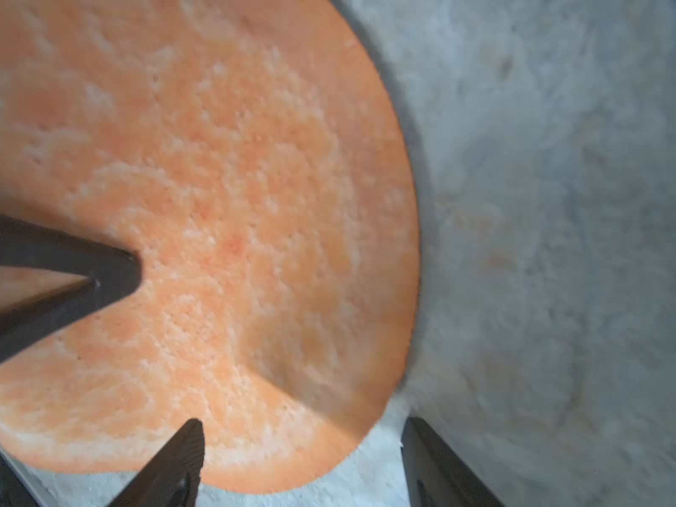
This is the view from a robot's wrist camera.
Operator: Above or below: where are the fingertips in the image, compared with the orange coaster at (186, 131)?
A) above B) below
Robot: B
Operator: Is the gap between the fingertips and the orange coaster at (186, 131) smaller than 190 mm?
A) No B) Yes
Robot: B
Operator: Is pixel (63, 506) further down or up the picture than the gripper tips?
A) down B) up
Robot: A
